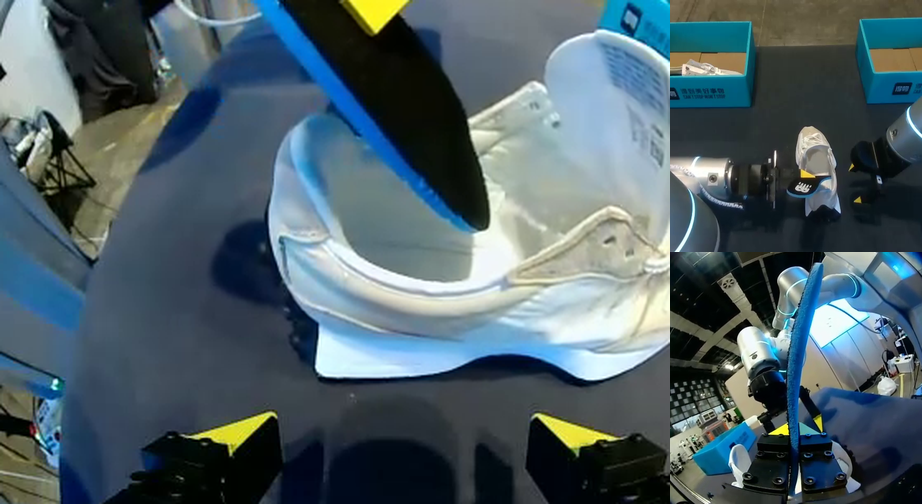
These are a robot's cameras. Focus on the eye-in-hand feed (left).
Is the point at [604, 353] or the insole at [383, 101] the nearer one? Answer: The insole at [383, 101].
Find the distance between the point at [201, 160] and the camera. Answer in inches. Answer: 12.2 in.
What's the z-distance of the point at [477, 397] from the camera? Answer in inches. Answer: 6.5 in.
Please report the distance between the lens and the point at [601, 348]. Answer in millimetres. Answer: 135 mm.
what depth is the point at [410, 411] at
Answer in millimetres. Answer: 169 mm.
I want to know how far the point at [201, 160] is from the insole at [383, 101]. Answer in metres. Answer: 0.266 m.
